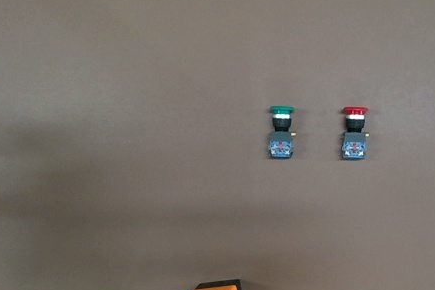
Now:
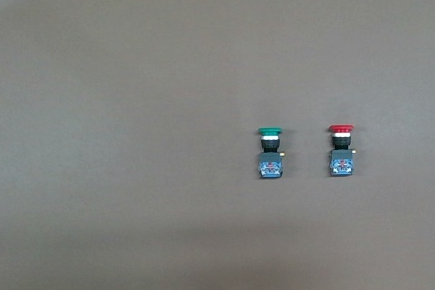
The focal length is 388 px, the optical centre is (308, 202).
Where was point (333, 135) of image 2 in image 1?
[347, 117]
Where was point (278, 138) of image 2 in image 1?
[290, 117]
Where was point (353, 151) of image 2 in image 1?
[366, 134]
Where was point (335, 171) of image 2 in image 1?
[347, 154]
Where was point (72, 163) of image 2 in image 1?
[77, 133]
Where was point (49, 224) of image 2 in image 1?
[52, 195]
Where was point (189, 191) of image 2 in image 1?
[196, 168]
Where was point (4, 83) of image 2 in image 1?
[9, 46]
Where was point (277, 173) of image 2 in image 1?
[287, 153]
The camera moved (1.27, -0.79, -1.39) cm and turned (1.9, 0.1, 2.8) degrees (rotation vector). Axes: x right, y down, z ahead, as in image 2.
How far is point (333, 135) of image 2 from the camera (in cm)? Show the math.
Same point in image 1: (347, 117)
Lens distortion: small
With the camera's turn undone = (347, 117) rotated by (-1.9, -0.1, -2.8) degrees = (342, 129)
Disparity in x = 342 − 333 = 9 px, too small to triangulate
Estimated depth ≈ 60.1 cm
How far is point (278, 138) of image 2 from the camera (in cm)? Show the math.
Same point in image 1: (290, 117)
Lens distortion: small
With the camera's turn undone = (290, 117) rotated by (-1.9, -0.1, -2.8) degrees = (286, 131)
Disparity in x = 286 − 278 = 8 px, too small to triangulate
Estimated depth ≈ 60.7 cm
